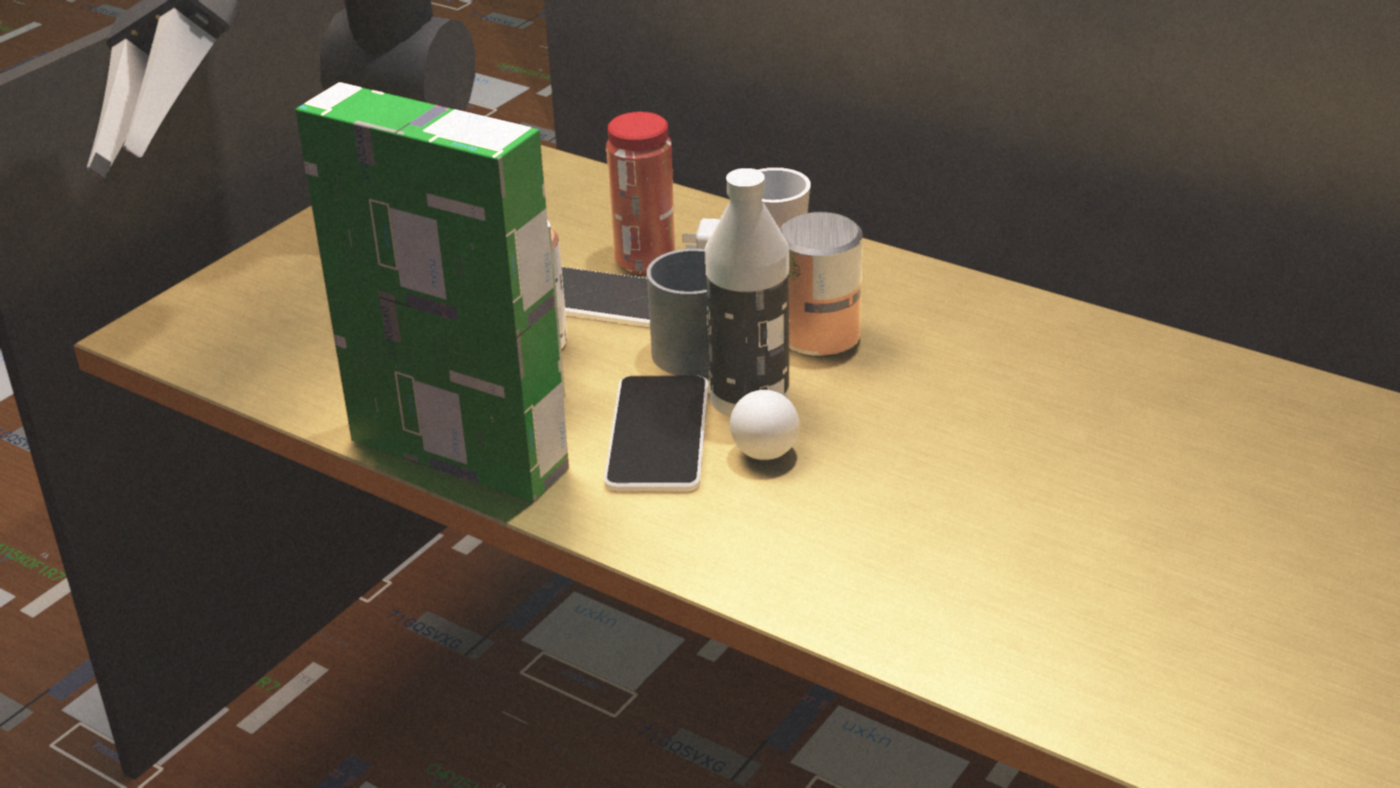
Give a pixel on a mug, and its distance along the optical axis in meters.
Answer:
(679,312), 1.593 meters

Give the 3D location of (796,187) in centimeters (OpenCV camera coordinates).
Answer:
(8.9, -19.1, 171.1)

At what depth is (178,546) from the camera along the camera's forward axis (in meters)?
2.03

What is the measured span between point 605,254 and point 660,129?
0.526 feet

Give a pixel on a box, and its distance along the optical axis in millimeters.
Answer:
(439, 285), 1410 millimeters

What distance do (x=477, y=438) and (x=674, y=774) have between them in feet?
2.34

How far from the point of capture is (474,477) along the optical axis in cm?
150.5

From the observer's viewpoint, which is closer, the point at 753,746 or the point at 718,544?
the point at 718,544

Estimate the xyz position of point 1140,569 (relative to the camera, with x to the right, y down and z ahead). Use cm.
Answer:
(33.1, 13.2, 139.3)

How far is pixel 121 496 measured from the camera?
193.3 cm

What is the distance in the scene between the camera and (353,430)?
61.20 inches

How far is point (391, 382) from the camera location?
1.50 meters

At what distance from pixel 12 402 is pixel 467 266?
5.192 ft

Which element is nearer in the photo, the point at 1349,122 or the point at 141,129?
the point at 141,129

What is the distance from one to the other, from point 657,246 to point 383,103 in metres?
0.42

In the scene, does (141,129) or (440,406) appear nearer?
(141,129)

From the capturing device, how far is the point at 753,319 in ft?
4.97

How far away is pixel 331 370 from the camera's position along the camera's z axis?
5.434 ft

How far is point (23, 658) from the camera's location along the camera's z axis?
2.25 m
